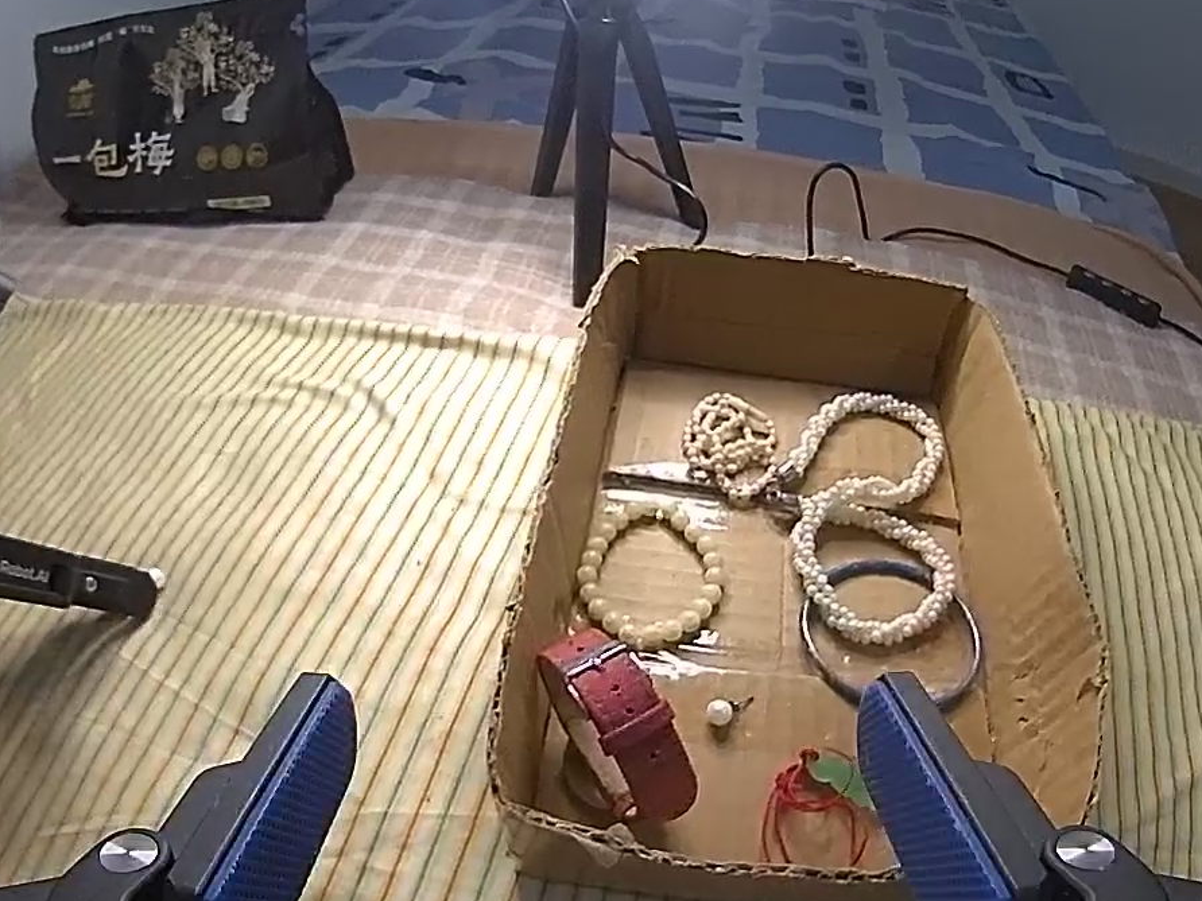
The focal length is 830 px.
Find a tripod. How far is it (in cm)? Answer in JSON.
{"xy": [605, 23], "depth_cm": 39.1}
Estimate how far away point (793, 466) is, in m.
0.335
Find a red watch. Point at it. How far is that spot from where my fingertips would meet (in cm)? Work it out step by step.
Where the fingertips would meet: at (613, 693), depth ≈ 12.9 cm
Red watch: at (590, 674), depth ≈ 21.6 cm
Ahead = object depth − fingertip depth = 21.6 − 12.9 = 8.7 cm
Right of the fingertips ≈ -0.5 cm
Down from the fingertips ≈ 1.9 cm
Straight-line distance = √(ahead² + right² + down²) = √(8.7² + (-0.5)² + 1.9²) = 8.9 cm
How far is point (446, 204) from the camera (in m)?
0.516
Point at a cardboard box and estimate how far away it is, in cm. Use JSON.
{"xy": [784, 333], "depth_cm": 37.8}
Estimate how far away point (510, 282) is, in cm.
45.4
